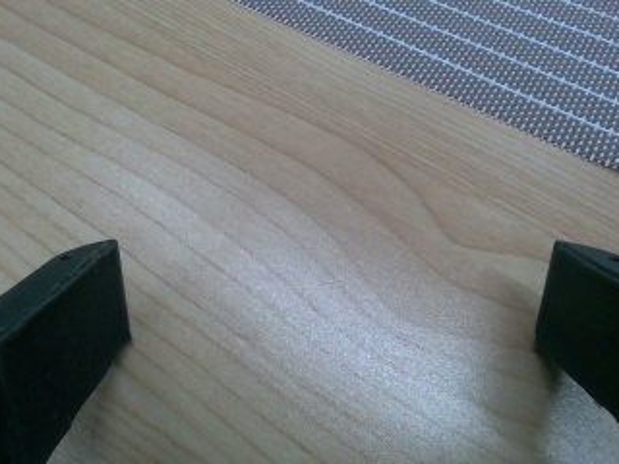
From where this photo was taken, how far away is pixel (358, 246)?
about 10.6 centimeters
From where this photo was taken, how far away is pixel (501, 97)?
about 12.9 centimeters
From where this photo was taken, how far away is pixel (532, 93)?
about 13.0 centimeters
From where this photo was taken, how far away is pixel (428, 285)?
about 10.2 centimeters
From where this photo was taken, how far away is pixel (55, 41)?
about 13.5 centimeters
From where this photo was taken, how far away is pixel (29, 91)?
about 12.5 centimeters
